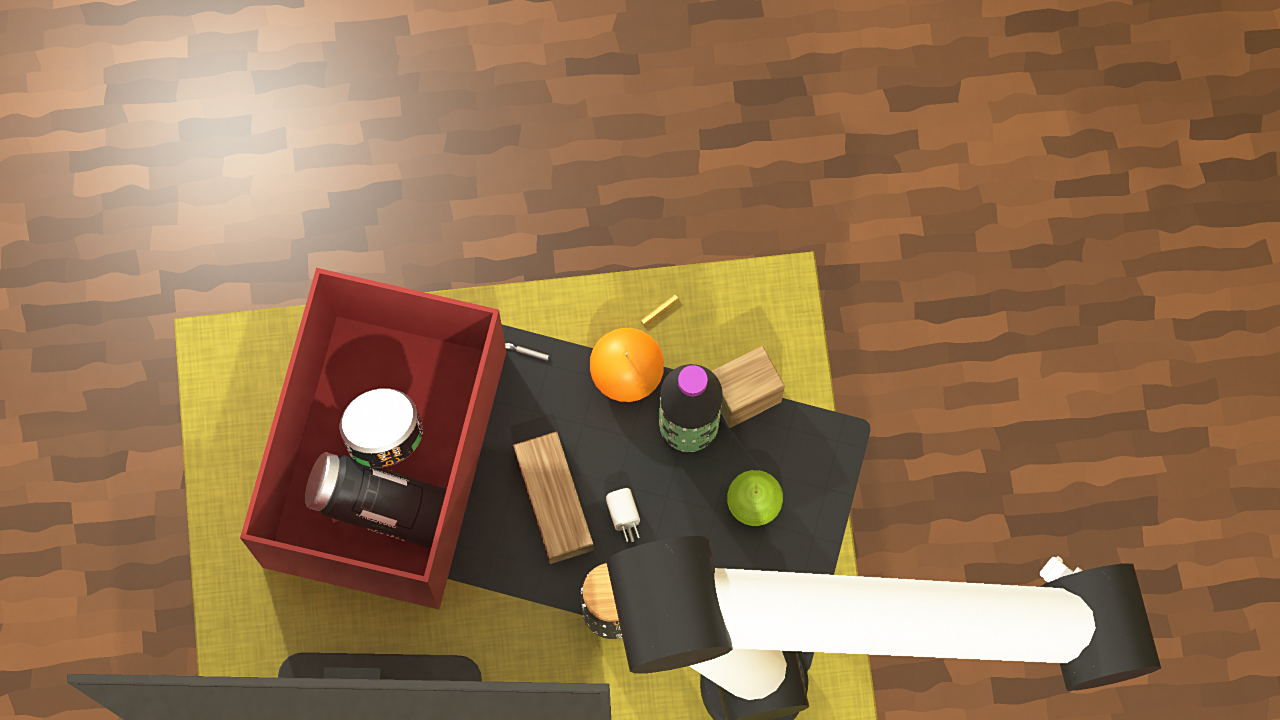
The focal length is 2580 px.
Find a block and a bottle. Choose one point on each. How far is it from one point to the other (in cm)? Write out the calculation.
Block: at (553, 497), depth ≈ 280.7 cm
Bottle: at (690, 409), depth ≈ 270.1 cm
Difference across the image ≈ 17.7 cm
Depth difference = 280.7 − 270.1 = 10.6 cm
Total distance = √(difference across the image² + depth difference²) = √(17.7² + 10.6²) = 20.6 cm
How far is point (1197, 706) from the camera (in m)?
3.530
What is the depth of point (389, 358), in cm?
288.3
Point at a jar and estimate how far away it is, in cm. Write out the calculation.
Position in the image: (375, 499)
Opposite edges: (309, 477), (438, 518)
Size in the image = √((438 − 309)² + (518 − 477)²) = 135 px
True size ≈ 14.5 cm
Depth = focal length × true size / size in the image = 2580 × 14.5 / 135 = 277.1 cm
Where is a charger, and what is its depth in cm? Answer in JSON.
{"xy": [623, 511], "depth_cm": 280.4}
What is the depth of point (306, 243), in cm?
369.8
